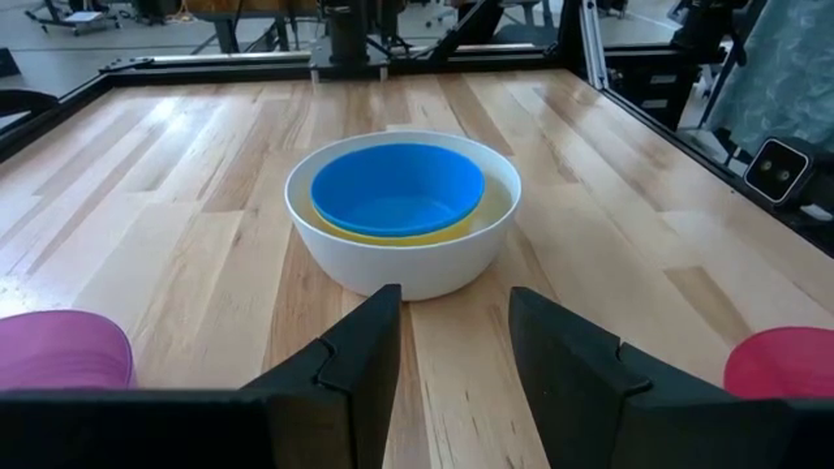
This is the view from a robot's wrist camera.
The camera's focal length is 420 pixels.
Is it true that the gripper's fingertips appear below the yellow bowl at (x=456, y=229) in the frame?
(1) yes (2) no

(1) yes

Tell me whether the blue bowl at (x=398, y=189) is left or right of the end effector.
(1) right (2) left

(2) left

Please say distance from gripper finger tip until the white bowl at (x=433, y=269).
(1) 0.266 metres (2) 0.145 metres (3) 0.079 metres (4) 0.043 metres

(2) 0.145 metres

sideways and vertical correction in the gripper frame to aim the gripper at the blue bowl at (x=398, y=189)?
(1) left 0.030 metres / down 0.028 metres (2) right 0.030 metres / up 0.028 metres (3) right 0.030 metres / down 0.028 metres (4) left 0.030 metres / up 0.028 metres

(1) left 0.030 metres / down 0.028 metres

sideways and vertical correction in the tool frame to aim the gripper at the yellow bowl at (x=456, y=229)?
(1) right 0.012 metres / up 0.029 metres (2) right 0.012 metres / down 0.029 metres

(2) right 0.012 metres / down 0.029 metres

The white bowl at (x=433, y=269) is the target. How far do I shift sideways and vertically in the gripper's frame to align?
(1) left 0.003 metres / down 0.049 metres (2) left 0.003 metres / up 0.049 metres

(1) left 0.003 metres / down 0.049 metres

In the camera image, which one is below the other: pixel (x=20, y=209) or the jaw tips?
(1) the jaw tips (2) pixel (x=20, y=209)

(1) the jaw tips

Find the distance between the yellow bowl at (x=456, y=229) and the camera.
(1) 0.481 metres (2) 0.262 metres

(2) 0.262 metres

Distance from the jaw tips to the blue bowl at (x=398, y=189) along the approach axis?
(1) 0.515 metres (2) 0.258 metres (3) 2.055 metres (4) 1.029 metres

(2) 0.258 metres

